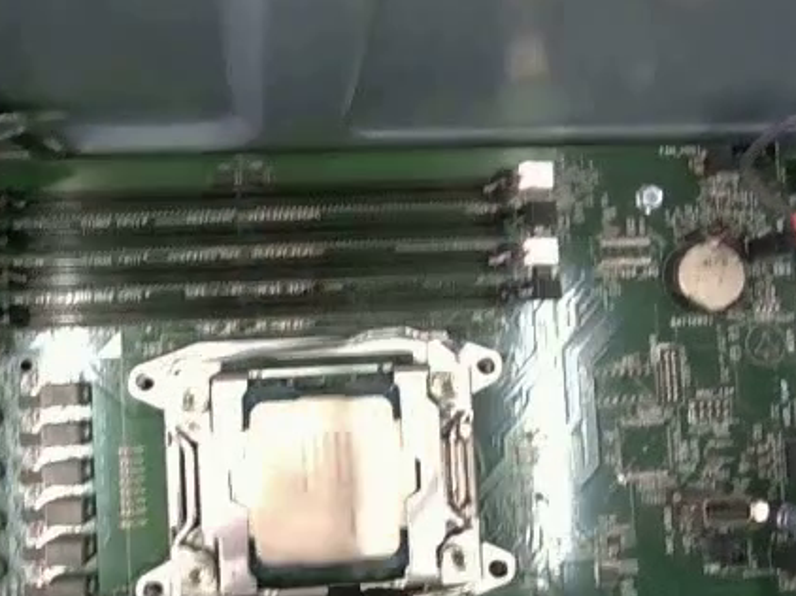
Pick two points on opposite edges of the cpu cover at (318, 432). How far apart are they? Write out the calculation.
Actual span ≈ 6.4 cm
Edge pixels: (315, 344), (325, 583)
Span in the image = √((325 - 315)² + (583 - 344)²) = 239 px
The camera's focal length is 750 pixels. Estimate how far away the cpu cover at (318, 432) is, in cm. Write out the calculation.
Depth = focal length · actual span / span in the image = 750 · 6.4 / 239 = 20.1 cm
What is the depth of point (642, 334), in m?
0.215
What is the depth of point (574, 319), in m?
0.214
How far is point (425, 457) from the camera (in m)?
0.201
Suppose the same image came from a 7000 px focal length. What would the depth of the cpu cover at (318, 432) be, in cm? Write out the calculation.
Depth = focal length · actual span / span in the image = 7000 · 6.4 / 239 = 187.4 cm
